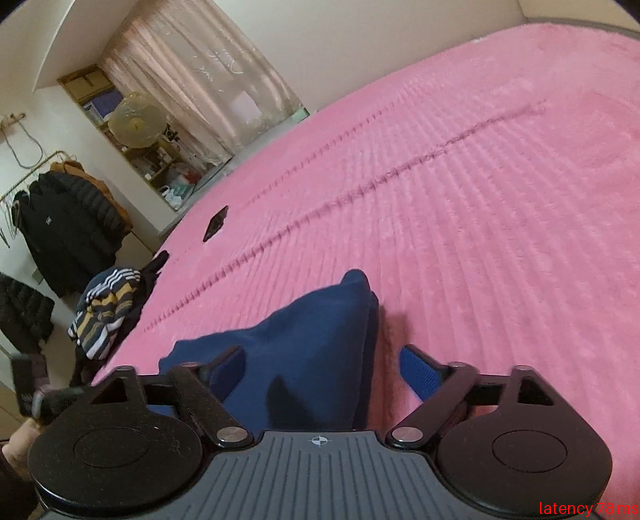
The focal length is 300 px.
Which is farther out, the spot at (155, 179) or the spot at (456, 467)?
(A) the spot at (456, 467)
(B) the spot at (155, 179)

(B)

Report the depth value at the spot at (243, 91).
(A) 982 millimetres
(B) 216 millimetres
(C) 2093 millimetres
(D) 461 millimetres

(C)

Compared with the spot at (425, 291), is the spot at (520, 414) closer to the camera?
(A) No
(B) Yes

(B)

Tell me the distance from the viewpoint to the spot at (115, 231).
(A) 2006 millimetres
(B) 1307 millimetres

(B)

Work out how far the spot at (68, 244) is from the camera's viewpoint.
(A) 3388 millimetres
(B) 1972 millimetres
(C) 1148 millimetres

(C)

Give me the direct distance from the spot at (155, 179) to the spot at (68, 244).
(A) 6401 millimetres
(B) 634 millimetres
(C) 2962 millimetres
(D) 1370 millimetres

(D)

